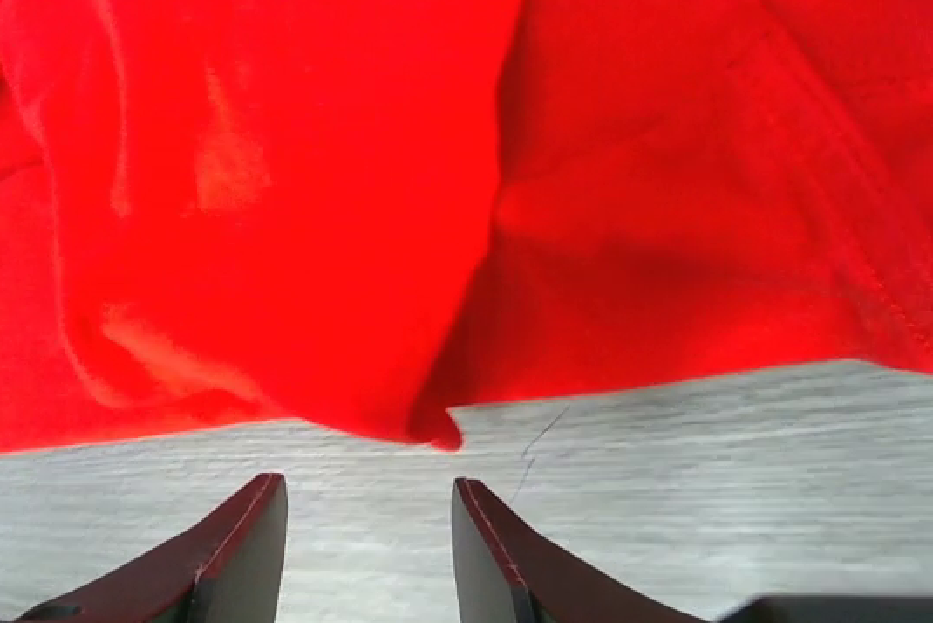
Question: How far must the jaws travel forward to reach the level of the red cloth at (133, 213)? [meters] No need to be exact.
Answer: Roughly 0.09 m

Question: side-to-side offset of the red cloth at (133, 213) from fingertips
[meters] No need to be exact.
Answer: Left: 0.07 m

